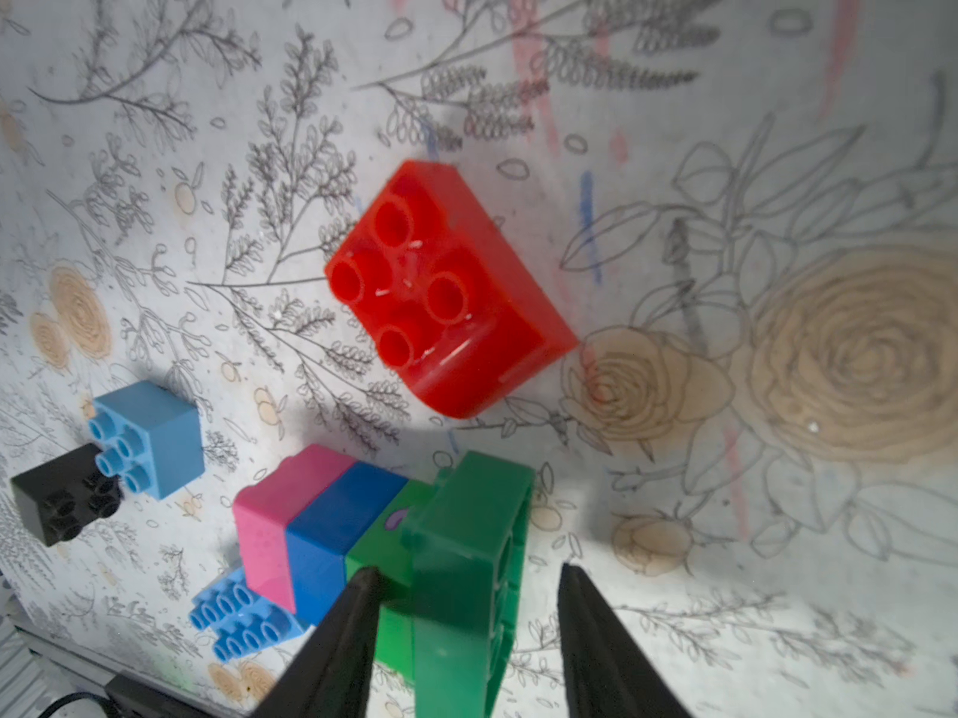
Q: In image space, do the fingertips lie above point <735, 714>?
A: Yes
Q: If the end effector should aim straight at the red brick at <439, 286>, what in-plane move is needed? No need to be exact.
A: 1cm to the left / 7cm up
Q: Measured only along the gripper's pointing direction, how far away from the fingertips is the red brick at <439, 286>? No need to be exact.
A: 1cm
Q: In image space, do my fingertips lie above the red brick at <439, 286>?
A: No
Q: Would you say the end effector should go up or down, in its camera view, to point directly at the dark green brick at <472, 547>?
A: Up
